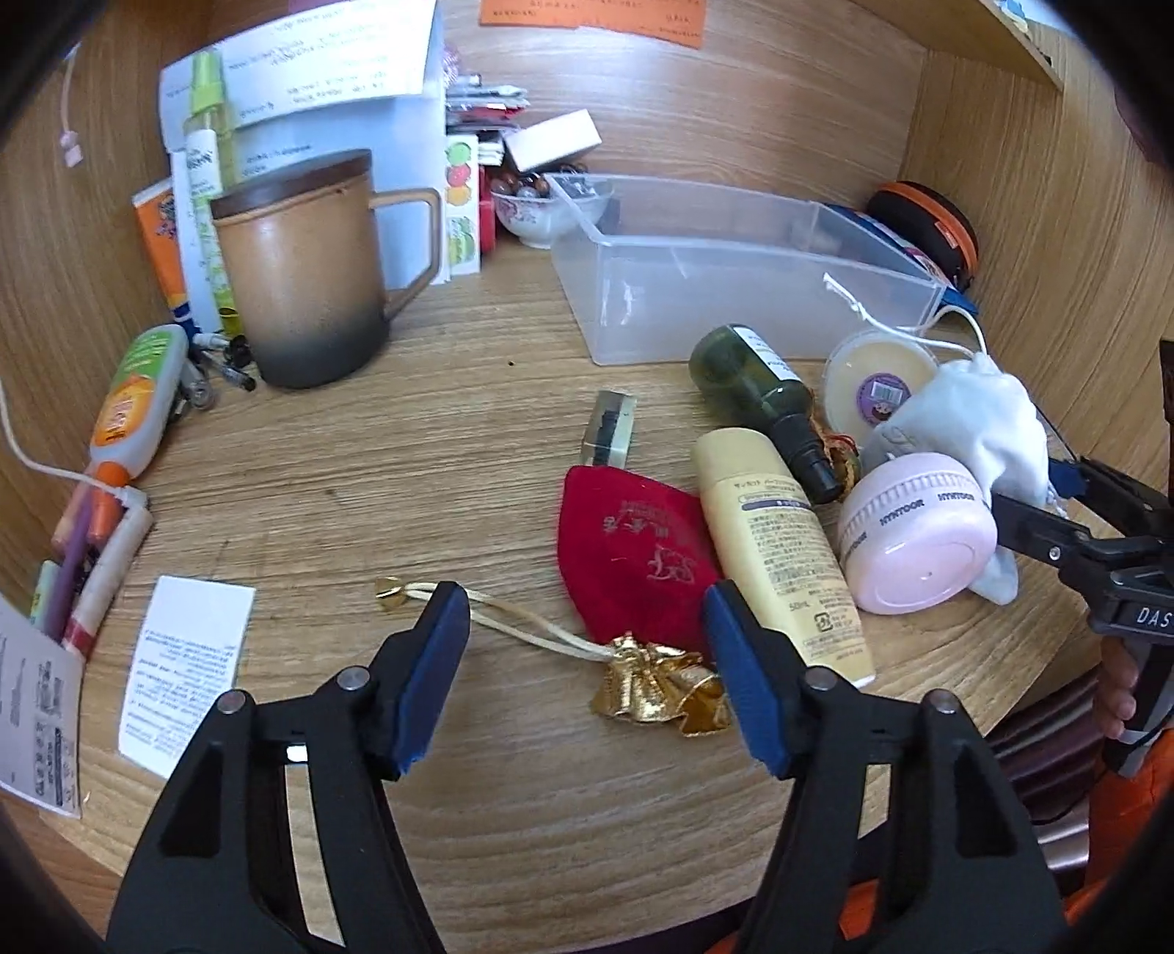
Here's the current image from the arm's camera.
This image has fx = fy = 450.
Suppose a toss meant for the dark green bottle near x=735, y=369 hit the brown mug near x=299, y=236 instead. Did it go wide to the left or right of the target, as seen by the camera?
left
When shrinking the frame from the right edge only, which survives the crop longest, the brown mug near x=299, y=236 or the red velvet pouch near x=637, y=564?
the brown mug
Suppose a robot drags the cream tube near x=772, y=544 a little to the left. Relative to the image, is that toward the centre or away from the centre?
toward the centre
